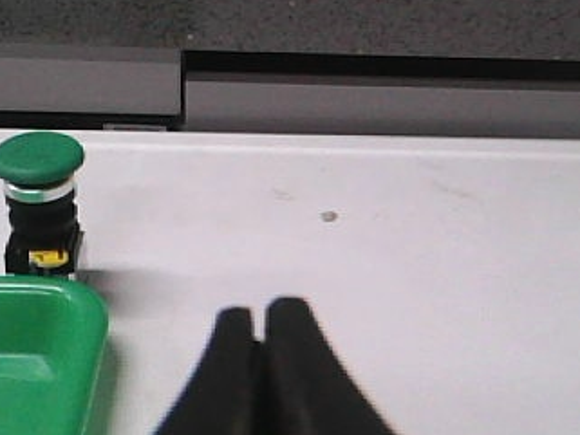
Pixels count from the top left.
does pixel (402, 82) exceed 200 mm in distance from the camera
Yep
Camera distance of pixel (340, 215)? Use a full sentence.
Pixel (340, 215) has a depth from the camera of 483 mm.
From where this photo was taken, how far away is pixel (47, 271)? Use a full sentence.
Relative to the camera, pixel (47, 271) sits at a depth of 379 mm.
Pick the farther one: pixel (423, 311) or pixel (217, 13). Use a full sentence.
Comparing pixel (423, 311) with pixel (217, 13), the object at greater depth is pixel (217, 13).
How far away from the viewer does pixel (17, 268) sit? Use a full sentence.
The camera is separated from pixel (17, 268) by 383 mm.
What's the depth to pixel (74, 49)? Use a full sentence.
From the lens, pixel (74, 49) is about 519 mm away.
Measure the straight-line distance from pixel (340, 215) to pixel (47, 271). Use a full sentence.
distance from pixel (340, 215) to pixel (47, 271) is roughly 168 mm
I'm wondering how far pixel (402, 82) is from pixel (217, 13). Use a full sentence.
A string stretched from pixel (217, 13) to pixel (402, 82) would measure 126 mm.
